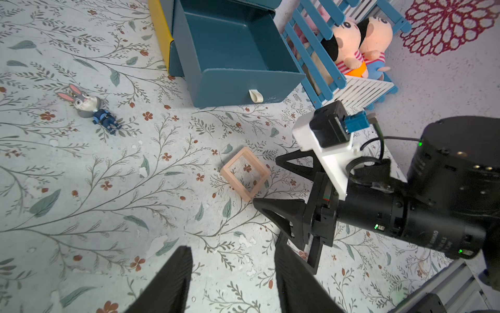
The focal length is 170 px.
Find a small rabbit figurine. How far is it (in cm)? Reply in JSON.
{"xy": [87, 103], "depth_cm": 24.2}
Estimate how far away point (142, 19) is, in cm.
39.5
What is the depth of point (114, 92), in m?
0.29
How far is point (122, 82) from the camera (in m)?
0.31
